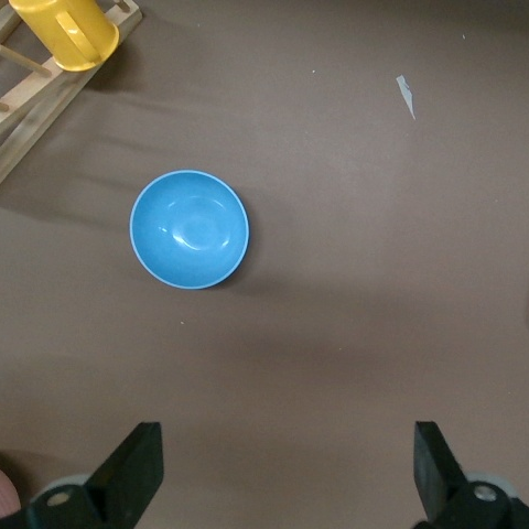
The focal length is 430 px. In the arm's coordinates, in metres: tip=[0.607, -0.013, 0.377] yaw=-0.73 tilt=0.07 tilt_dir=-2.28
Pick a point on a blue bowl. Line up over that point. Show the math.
Blue bowl: pixel (190, 229)
Where the gripper would land: (308, 269)
Error right in the image ≈ -0.144 m
Error up in the image ≈ 0.055 m
Image right, in the arm's axes = (cos(yaw), sin(yaw)) = (cos(-0.73), sin(-0.73)) = (0.745, -0.667)
Image up, in the arm's axes = (-sin(yaw), cos(yaw)) = (0.667, 0.745)
Move = error right · image right + error up · image up = -0.144 · (0.745, -0.667) + 0.055 · (0.667, 0.745) = (-0.071, 0.137) m
Target = tip + move = (0.607, -0.013) + (-0.071, 0.137) = (0.536, 0.124) m
Length of the move = √((-0.071)² + 0.137²) = 0.154 m
Lined up before moving (within 0.02 m)? 0.154 ≥ 0.02, so no
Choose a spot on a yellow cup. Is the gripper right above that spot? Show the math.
Yellow cup: pixel (65, 31)
Where the gripper would land: (308, 269)
Error right in the image ≈ -0.226 m
Error up in the image ≈ 0.253 m
Image right, in the arm's axes = (cos(yaw), sin(yaw)) = (cos(-0.73), sin(-0.73)) = (0.745, -0.667)
Image up, in the arm's axes = (-sin(yaw), cos(yaw)) = (0.667, 0.745)
Move = error right · image right + error up · image up = -0.226 · (0.745, -0.667) + 0.253 · (0.667, 0.745) = (0.000, 0.339) m
Target = tip + move = (0.607, -0.013) + (0.000, 0.339) = (0.607, 0.326) m
Length of the move = √(0.000² + 0.339²) = 0.339 m
Lined up (within 0.02 m)? 0.339 ≥ 0.02, so no
